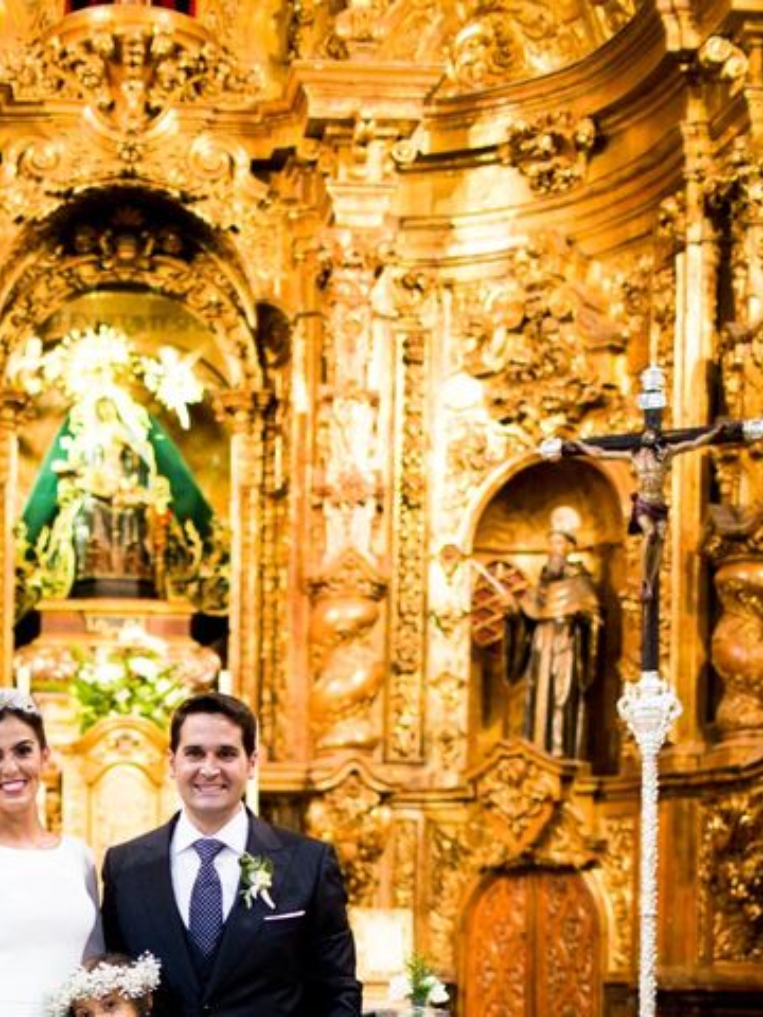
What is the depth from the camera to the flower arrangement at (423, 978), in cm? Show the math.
Edges: (389, 987), (448, 987)
Physical size parallel to the image plane ≈ 29.1 cm
Size in pixels = 448 − 389 = 59 px
Focal length ≈ 2270 px
Depth = focal length × physical size ÷ size in pixels = 2270 × 29.1 ÷ 59 = 1119.6 cm
